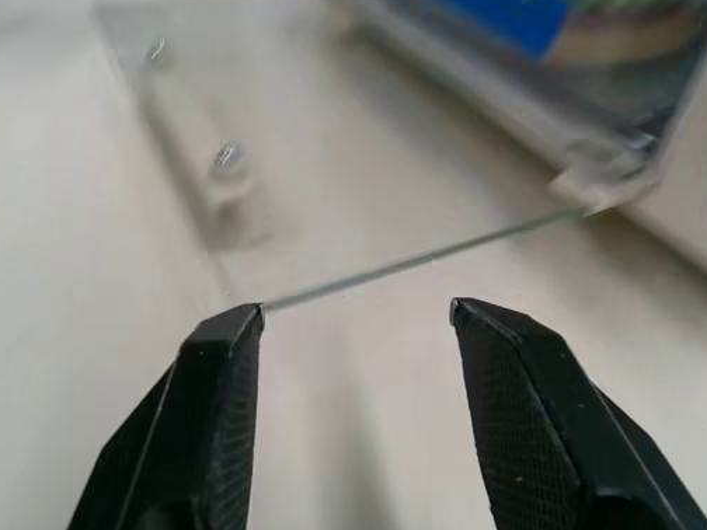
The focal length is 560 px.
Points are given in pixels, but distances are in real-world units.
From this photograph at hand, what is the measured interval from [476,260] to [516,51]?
86mm

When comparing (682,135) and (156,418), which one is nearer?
(156,418)

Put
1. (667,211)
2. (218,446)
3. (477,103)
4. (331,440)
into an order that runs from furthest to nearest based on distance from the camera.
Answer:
(477,103) → (667,211) → (331,440) → (218,446)

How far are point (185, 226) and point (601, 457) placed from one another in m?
0.186

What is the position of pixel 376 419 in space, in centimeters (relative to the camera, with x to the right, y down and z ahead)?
(0.6, 4.3, 15.5)

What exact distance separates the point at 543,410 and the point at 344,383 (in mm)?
103

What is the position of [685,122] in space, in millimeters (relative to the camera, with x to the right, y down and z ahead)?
(105, -45, 178)

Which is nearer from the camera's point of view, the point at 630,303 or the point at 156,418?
the point at 156,418

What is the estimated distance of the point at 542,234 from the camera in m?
0.221

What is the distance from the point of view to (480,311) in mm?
92

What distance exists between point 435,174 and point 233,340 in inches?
7.33

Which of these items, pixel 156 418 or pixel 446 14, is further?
pixel 446 14

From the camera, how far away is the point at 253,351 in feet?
0.288

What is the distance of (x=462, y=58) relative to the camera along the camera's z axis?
0.250 metres

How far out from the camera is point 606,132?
0.212 m

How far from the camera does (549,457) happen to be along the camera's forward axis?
0.063 metres

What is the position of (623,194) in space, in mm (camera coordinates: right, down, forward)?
(93, -24, 193)

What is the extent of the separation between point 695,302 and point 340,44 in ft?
0.836

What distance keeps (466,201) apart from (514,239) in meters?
0.028

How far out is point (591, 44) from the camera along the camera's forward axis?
0.205 meters

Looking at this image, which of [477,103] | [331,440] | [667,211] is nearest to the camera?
[331,440]

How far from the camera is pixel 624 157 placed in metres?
0.201

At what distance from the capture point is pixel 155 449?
6.2cm
